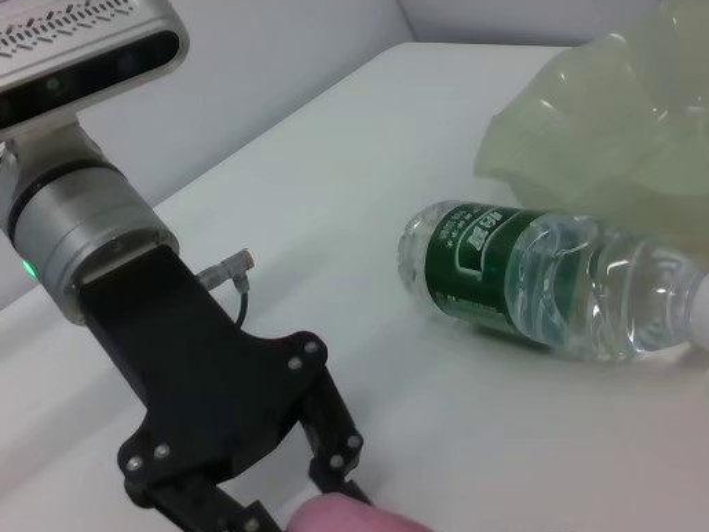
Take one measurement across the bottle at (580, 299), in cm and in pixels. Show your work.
Physical size ~ 5.7 cm
Edge pixels: (563, 353), (606, 224)
Size in pixels = sqrt((606 - 563)**2 + (353 - 224)**2) = 136 px
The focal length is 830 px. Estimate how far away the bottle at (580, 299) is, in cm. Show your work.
Depth = focal length * physical size / size in pixels = 830 * 5.7 / 136 = 34.8 cm
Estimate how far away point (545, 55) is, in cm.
69.2
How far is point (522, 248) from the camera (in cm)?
35.0
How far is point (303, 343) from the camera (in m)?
0.31
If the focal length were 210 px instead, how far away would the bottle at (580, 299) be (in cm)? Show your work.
Depth = focal length * physical size / size in pixels = 210 * 5.7 / 136 = 8.8 cm
